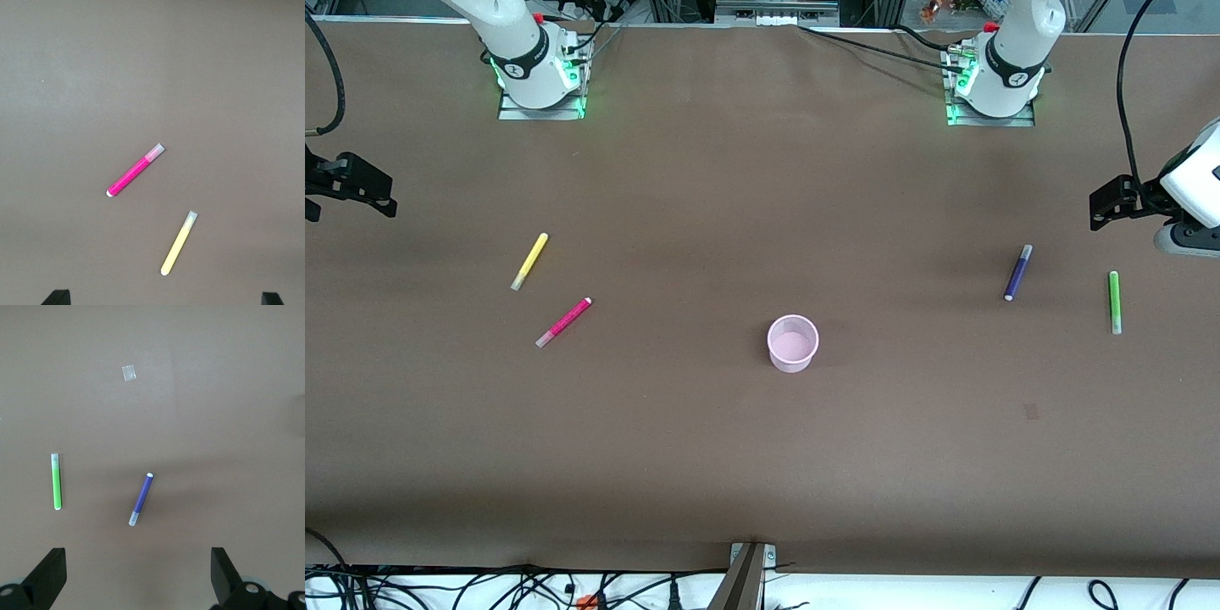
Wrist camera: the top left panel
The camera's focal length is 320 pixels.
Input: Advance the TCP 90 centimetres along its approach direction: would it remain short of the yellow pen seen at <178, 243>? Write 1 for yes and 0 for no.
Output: 0
